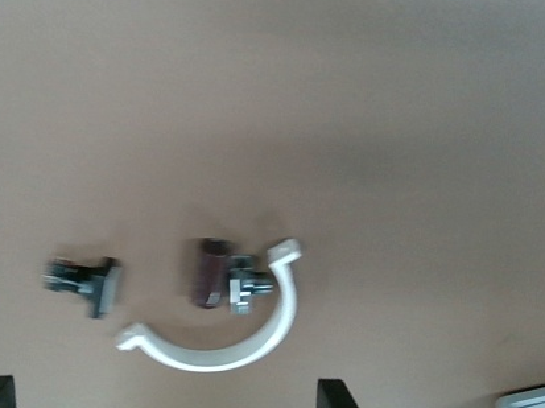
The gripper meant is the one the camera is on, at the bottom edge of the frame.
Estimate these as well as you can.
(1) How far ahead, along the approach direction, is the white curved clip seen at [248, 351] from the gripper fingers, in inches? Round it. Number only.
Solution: 14
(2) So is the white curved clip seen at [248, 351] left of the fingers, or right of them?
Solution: right
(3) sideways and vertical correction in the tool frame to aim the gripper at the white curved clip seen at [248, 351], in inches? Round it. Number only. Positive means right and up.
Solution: 2, -4
